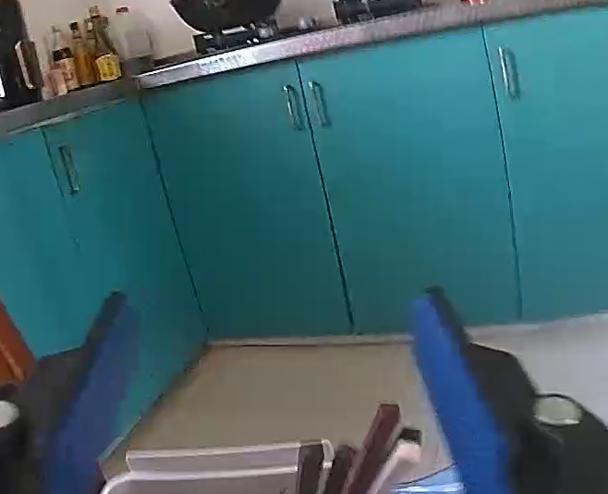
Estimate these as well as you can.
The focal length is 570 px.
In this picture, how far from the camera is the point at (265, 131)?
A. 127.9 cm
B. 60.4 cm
A. 127.9 cm
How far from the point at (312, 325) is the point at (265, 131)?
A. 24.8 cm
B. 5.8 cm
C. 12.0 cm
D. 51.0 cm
D. 51.0 cm
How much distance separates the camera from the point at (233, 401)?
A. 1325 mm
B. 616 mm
A. 1325 mm
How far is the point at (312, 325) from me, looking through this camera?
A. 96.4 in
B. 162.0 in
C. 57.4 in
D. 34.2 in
C. 57.4 in
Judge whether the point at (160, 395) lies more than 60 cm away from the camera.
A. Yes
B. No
A. Yes
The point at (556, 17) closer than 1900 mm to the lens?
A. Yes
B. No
A. Yes
